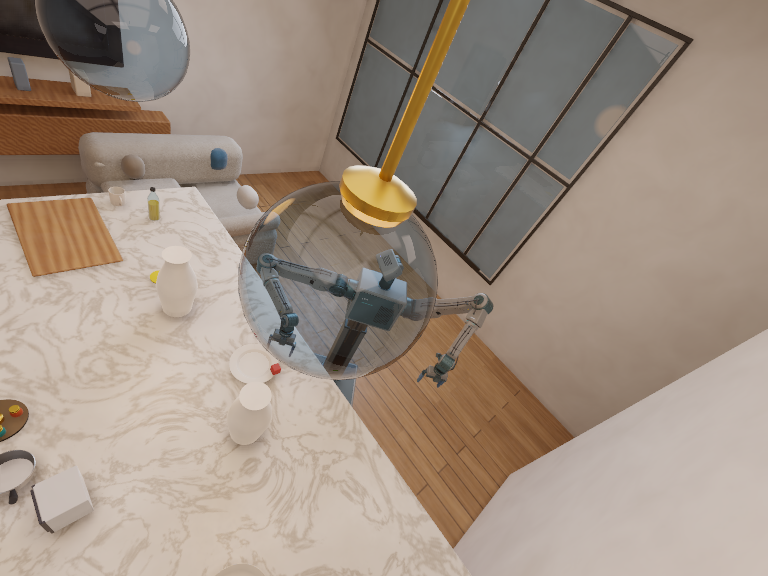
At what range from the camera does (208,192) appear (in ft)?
12.008

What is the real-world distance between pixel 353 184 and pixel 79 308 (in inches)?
78.07

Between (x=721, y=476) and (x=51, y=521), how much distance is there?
2.209 m

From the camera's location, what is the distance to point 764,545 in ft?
2.771

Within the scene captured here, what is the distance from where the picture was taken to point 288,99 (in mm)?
4491

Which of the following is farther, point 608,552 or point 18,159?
point 18,159

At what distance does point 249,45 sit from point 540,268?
150.44 inches

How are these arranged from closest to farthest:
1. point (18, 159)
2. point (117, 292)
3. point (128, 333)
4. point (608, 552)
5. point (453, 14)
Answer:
point (453, 14) < point (608, 552) < point (128, 333) < point (117, 292) < point (18, 159)

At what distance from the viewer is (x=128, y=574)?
1.266 metres

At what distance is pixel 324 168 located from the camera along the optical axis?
18.305 ft

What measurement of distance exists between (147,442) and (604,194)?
359.0 centimetres

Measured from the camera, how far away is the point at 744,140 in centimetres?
240.9

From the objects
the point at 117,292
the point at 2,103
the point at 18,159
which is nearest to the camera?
the point at 117,292

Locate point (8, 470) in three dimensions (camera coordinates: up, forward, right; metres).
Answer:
(-0.678, 1.329, -1.396)

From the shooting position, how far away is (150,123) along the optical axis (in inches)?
134.49

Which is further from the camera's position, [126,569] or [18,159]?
[18,159]

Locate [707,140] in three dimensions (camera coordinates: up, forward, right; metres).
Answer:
(1.045, 2.533, 2.292)

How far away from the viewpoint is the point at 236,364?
6.339 ft

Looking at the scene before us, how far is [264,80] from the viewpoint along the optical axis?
4134 mm

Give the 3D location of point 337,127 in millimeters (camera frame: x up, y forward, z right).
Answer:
(2306, 5136, -668)

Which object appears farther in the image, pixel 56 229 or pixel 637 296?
pixel 637 296

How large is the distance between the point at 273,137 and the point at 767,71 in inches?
183.41

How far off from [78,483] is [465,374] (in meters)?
3.258
